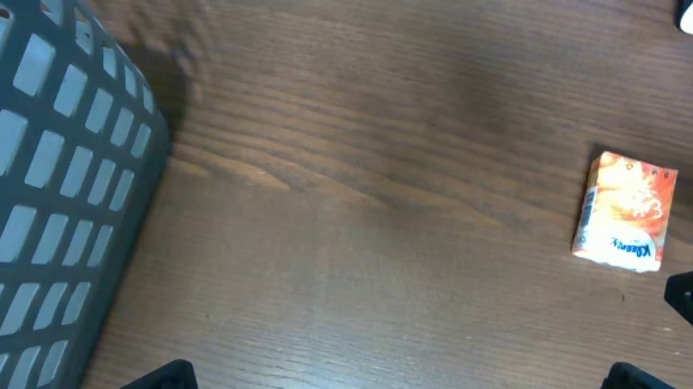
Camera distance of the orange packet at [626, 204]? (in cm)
29.4
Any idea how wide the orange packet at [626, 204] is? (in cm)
5.6
